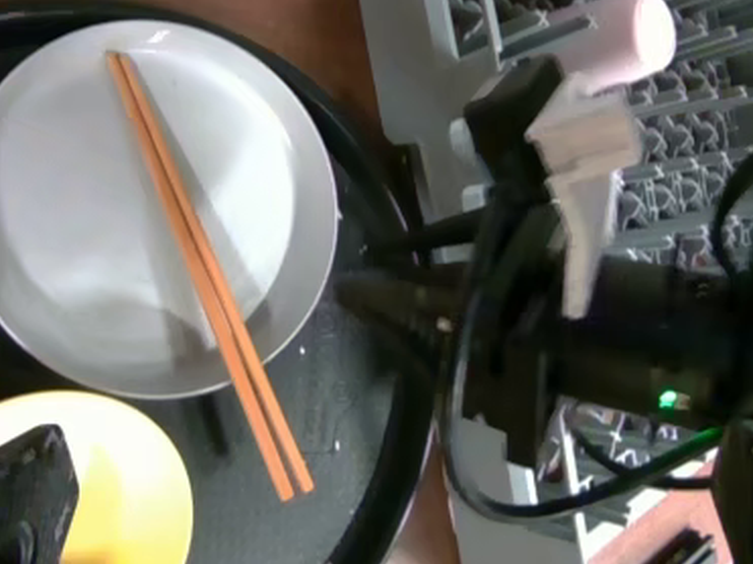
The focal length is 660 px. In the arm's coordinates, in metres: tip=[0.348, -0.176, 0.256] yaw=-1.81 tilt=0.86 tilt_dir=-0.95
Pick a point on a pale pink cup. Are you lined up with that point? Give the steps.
Pale pink cup: at (630, 39)
Where the gripper would land, going straight down: (57, 366)
Gap right in the picture ≈ 0.320 m
Gap up in the picture ≈ 0.215 m
Picture right, in the arm's axes = (cos(yaw), sin(yaw)) = (cos(-1.81), sin(-1.81)) = (-0.237, -0.972)
Picture up, in the arm's axes = (-sin(yaw), cos(yaw)) = (0.972, -0.237)
Move = gap right × picture right + gap up × picture up = 0.320 × (-0.237, -0.972) + 0.215 × (0.972, -0.237) = (0.133, -0.362) m
Target = tip + move = (0.348, -0.176) + (0.133, -0.362) = (0.481, -0.538) m
Length of the move = √(0.133² + (-0.362)²) = 0.386 m
Lined up (within 0.02 m)? 0.386 ≥ 0.02, so no
